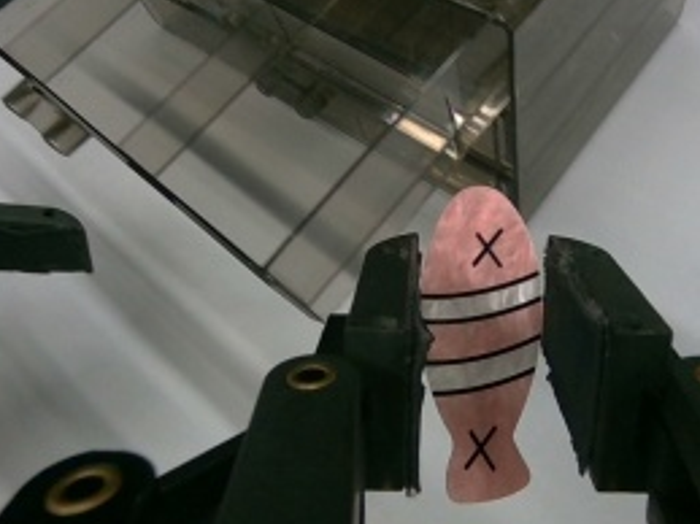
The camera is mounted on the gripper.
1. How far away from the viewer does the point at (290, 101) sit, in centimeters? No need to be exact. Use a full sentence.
From where the picture was taken, the point at (290, 101) is about 27 cm away.
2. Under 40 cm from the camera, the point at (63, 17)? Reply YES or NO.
YES
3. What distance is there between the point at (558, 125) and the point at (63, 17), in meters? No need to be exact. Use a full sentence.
The distance from the point at (558, 125) to the point at (63, 17) is 0.18 m.
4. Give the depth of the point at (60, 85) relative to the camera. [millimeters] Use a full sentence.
From the viewpoint of this photo, the point at (60, 85) is 330 mm away.
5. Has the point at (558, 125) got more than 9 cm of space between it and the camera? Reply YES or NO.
YES
